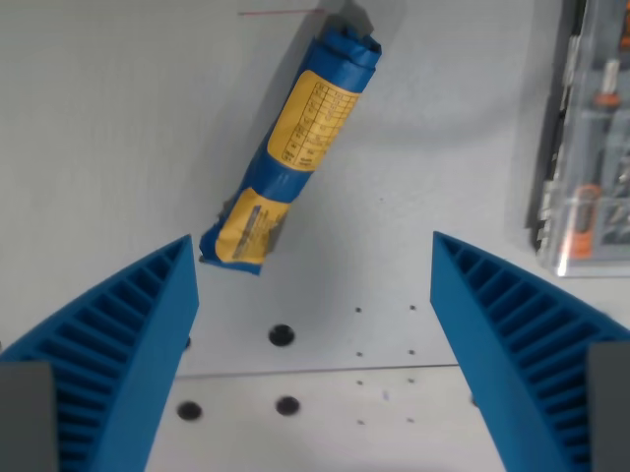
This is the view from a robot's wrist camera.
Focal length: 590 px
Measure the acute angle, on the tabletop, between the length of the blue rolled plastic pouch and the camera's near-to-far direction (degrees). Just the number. 30
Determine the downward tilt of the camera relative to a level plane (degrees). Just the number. 64
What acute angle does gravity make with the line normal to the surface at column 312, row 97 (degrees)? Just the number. 31
